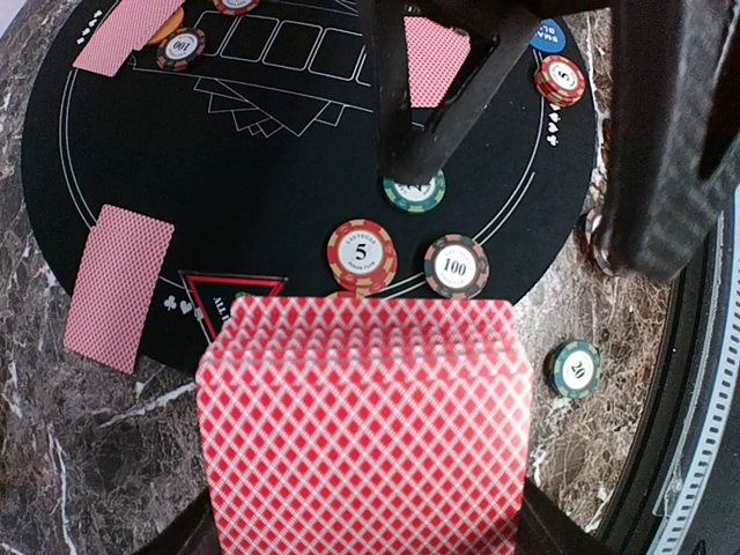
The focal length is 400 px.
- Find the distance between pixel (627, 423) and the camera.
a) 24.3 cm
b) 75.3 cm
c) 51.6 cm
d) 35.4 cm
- a)
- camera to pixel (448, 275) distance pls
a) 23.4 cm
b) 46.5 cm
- a)
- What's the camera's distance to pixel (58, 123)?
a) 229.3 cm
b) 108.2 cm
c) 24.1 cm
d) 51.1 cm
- c)
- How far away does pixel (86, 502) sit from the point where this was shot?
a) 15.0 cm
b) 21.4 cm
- b)
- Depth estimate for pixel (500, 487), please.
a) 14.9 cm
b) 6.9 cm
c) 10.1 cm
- b)
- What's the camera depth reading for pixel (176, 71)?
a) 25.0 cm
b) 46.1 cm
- a)
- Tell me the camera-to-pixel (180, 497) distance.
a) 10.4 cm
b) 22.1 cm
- b)
